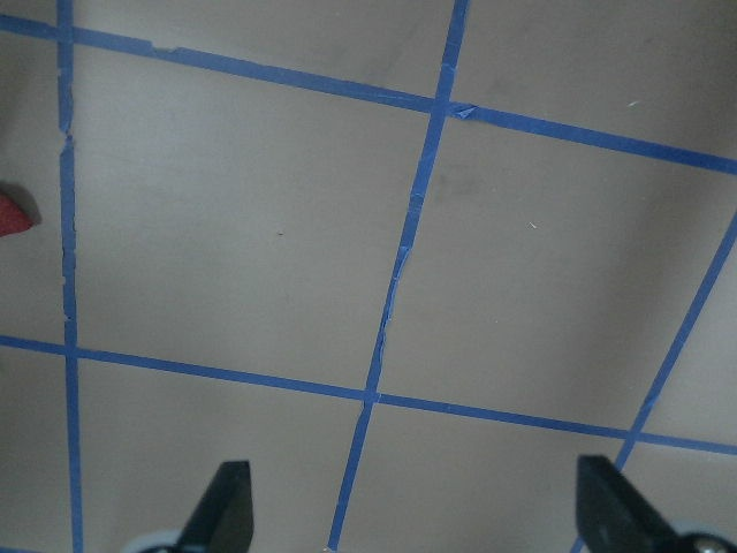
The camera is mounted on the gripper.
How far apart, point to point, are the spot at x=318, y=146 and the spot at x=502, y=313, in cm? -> 19.0cm
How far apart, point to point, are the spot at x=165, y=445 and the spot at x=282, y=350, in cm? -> 14.4cm
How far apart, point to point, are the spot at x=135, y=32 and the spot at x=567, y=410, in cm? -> 43.2cm
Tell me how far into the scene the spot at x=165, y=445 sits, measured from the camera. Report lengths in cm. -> 46.6cm
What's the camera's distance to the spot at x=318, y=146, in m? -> 0.365m
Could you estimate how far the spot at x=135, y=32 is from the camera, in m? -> 0.334m
